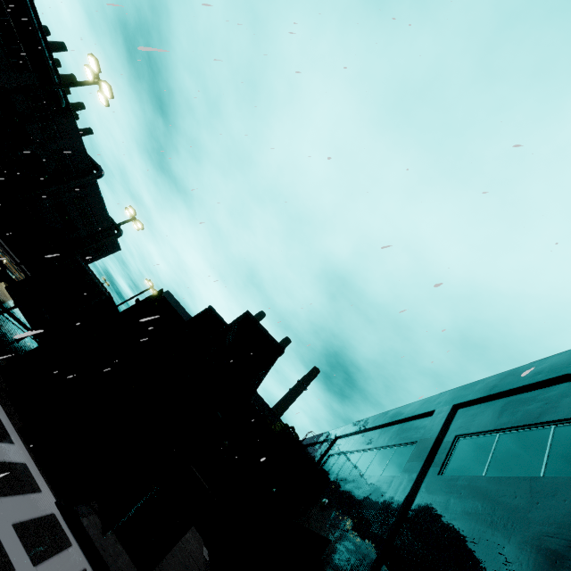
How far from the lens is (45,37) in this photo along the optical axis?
3089 cm

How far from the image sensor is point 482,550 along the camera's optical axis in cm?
555

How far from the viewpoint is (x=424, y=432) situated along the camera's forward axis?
33.9ft

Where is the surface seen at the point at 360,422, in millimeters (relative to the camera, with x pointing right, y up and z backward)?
(4539, -8245, -17188)

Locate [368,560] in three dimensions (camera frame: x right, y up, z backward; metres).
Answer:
(2.18, -7.20, -7.47)

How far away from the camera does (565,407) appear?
662 cm

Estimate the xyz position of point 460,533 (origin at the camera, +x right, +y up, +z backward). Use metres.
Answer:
(3.81, -5.40, -6.21)

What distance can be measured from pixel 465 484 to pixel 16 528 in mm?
9666

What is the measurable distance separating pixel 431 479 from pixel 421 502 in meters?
0.75

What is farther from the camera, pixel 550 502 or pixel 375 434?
pixel 375 434

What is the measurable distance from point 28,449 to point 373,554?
961 centimetres

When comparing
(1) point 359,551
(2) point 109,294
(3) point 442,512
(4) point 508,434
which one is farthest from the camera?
(2) point 109,294

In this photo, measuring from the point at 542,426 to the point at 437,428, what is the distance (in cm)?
352

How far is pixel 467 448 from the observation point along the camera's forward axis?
838 centimetres

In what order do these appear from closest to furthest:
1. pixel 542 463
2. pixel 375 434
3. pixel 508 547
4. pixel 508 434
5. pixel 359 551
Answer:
pixel 508 547 → pixel 542 463 → pixel 508 434 → pixel 359 551 → pixel 375 434

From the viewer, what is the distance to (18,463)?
6723 mm

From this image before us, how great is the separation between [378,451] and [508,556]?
8.40 m

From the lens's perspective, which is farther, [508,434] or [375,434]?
[375,434]

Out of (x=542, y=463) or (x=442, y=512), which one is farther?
(x=442, y=512)

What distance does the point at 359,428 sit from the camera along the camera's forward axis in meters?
16.4

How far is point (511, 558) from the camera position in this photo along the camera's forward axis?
198 inches

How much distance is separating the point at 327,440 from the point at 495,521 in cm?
1598

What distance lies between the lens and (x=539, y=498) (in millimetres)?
5461
